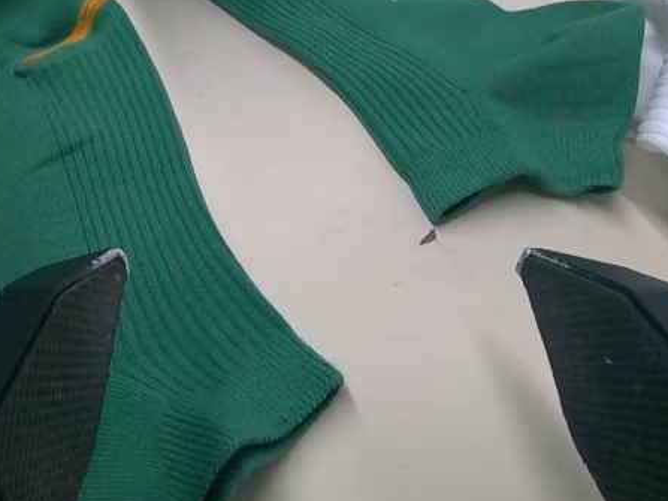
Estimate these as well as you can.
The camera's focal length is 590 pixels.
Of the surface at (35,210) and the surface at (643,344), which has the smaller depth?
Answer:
The surface at (643,344), by the look of it.
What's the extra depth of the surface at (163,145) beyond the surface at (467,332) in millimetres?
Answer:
By about 26 millimetres.
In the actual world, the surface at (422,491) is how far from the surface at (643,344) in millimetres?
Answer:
It's about 81 millimetres.
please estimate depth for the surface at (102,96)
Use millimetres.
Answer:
Roughly 197 millimetres from the viewpoint.
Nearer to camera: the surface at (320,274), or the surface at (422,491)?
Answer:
The nearer one is the surface at (422,491).
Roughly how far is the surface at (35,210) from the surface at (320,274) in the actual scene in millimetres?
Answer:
Straight line: 89 millimetres.
